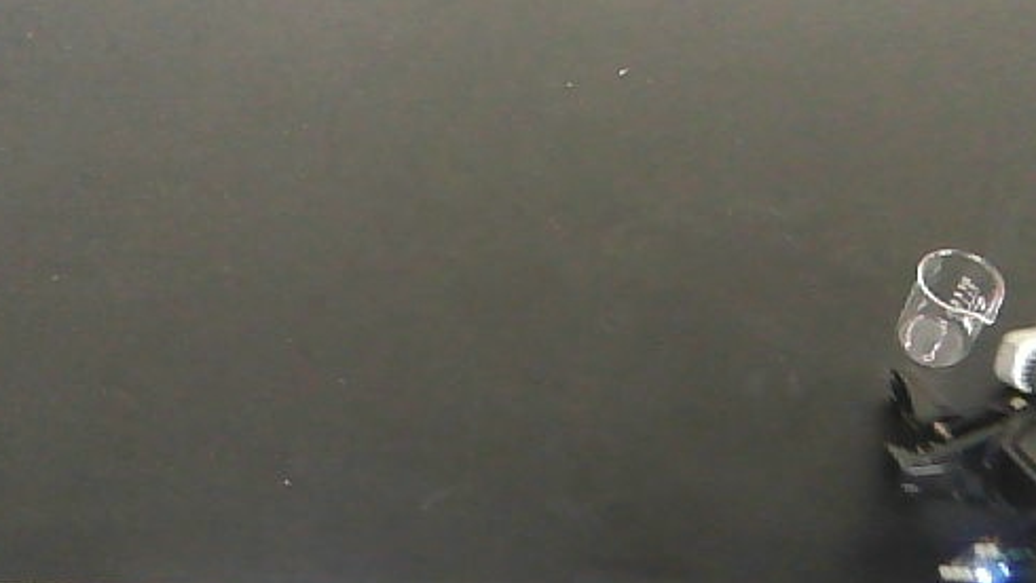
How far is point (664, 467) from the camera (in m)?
0.59
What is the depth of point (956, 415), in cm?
54.2
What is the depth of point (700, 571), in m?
0.55
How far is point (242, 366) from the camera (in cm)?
63.0
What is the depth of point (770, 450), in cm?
59.7
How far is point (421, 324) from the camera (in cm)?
65.2
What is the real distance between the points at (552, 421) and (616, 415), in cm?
3.8
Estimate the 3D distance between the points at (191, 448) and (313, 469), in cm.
7.3
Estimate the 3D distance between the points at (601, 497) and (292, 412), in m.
0.19
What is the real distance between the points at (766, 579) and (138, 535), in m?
0.34
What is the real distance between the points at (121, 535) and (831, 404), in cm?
40.7
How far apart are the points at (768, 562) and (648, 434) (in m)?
0.10
